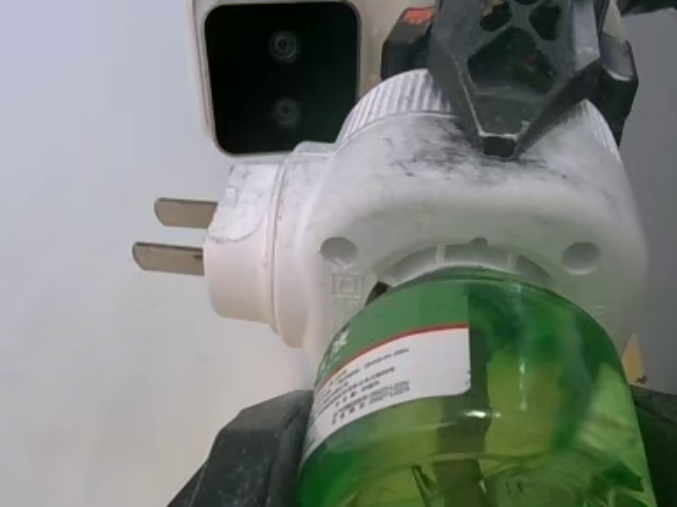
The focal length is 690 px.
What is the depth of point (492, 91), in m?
0.099
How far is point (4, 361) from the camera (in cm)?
39.7
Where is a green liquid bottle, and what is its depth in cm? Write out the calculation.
Location: (474, 488)
Edges: (305, 448), (642, 448)
Size in the image = 642 − 305 = 337 px
Actual size ≈ 3.7 cm
Depth = focal length × actual size ÷ size in the image = 690 × 3.7 ÷ 337 = 7.6 cm
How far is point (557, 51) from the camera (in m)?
0.103
